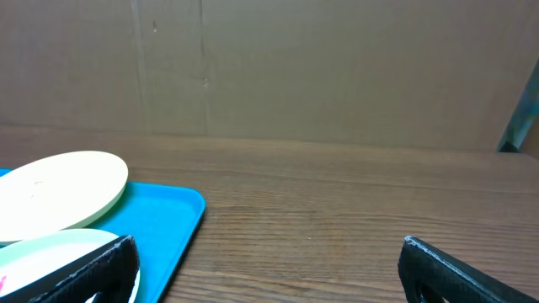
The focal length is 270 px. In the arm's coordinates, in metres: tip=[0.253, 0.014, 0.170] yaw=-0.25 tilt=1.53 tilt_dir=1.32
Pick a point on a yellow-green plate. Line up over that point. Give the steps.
Yellow-green plate: pixel (58, 189)
Going straight down, the gripper lands: below the picture
Error right in the picture ≈ -0.308 m
Error up in the picture ≈ 0.265 m
Picture right, in the arm's axes = (cos(yaw), sin(yaw)) = (cos(-0.25), sin(-0.25)) = (0.969, -0.247)
Picture up, in the arm's axes = (-sin(yaw), cos(yaw)) = (0.247, 0.969)
Move = error right × picture right + error up × picture up = -0.308 × (0.969, -0.247) + 0.265 × (0.247, 0.969) = (-0.233, 0.333) m
Goal = tip + move = (0.253, 0.014) + (-0.233, 0.333) = (0.020, 0.347) m
Distance to move = √((-0.233)² + 0.333²) = 0.406 m
Lined up before moving (within 0.02 m)? 0.406 ≥ 0.02, so no
